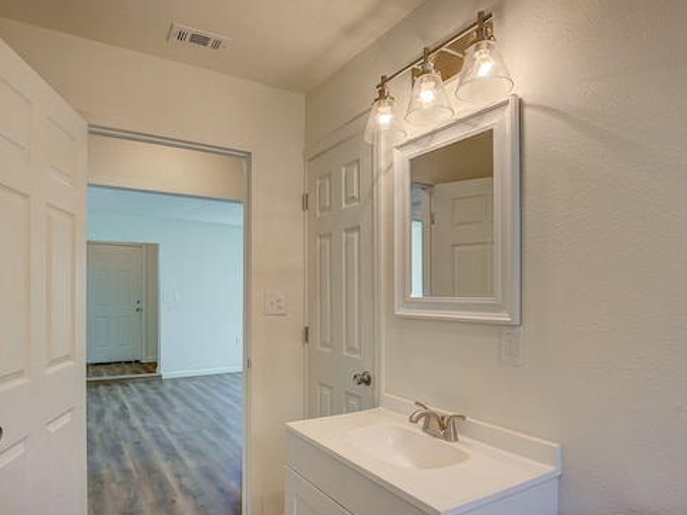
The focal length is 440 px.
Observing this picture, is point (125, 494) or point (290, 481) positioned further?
point (125, 494)

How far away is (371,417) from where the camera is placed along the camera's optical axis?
1.70m

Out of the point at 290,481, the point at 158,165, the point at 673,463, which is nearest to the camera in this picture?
the point at 673,463

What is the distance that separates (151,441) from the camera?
3582 millimetres

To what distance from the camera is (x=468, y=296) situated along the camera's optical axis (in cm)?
148

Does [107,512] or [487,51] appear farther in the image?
[107,512]

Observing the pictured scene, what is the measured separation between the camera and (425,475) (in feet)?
3.72

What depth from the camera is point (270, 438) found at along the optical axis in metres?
2.28

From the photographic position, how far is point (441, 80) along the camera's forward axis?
4.95 feet

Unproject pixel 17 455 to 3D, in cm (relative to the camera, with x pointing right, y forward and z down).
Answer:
(-104, 133, 64)

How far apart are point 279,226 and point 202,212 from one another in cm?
364

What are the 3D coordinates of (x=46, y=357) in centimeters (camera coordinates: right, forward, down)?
(-106, 149, 36)

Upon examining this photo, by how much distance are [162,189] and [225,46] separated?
5.01 feet

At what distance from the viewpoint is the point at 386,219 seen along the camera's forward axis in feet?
6.09

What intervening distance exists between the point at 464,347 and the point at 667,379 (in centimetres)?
58

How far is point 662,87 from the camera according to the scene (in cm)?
106

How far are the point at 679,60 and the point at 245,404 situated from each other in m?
2.20

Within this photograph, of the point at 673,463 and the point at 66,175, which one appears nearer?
the point at 673,463

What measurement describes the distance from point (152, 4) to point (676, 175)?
1.81 meters

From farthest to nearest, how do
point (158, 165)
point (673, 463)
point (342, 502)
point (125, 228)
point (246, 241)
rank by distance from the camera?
1. point (125, 228)
2. point (158, 165)
3. point (246, 241)
4. point (342, 502)
5. point (673, 463)

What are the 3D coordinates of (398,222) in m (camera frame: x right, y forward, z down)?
(0.22, 1.76, -0.14)

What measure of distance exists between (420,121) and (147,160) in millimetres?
2294

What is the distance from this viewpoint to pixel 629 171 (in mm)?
1103
